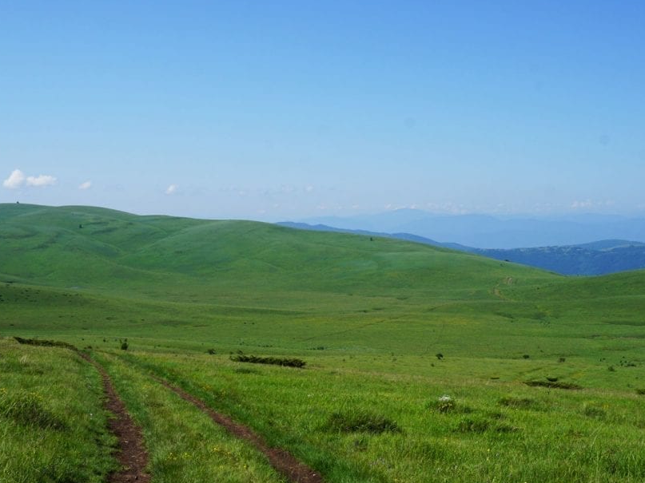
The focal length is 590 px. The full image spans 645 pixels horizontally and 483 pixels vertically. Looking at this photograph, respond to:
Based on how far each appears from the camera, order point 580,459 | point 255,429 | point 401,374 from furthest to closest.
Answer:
point 401,374 > point 255,429 > point 580,459

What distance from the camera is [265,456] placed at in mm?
12566

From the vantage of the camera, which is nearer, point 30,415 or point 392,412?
point 30,415

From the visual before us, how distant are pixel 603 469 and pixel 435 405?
27.4ft

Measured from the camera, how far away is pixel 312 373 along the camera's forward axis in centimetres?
3473

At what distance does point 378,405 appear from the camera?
67.3 feet

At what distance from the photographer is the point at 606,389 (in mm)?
38344

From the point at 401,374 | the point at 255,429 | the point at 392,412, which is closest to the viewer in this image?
the point at 255,429

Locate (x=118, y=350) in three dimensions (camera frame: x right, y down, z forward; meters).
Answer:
(-17.29, 9.29, 51.44)

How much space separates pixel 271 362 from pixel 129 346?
23642mm

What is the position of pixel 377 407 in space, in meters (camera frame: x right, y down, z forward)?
(1.89, 5.66, 19.91)

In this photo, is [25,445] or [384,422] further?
[384,422]

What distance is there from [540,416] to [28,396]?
1514 cm

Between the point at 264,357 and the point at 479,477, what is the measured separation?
36.5 metres

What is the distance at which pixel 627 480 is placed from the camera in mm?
11379

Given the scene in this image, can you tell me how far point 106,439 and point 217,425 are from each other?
2.94m

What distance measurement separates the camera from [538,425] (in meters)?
17.5

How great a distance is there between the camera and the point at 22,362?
24.9m

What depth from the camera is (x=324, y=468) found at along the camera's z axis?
11808 millimetres

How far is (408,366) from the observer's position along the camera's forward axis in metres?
53.4

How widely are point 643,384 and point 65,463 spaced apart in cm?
4937

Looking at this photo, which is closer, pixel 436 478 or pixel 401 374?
pixel 436 478

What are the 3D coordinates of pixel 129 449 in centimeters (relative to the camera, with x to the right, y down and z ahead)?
(-436, 472, 1367)
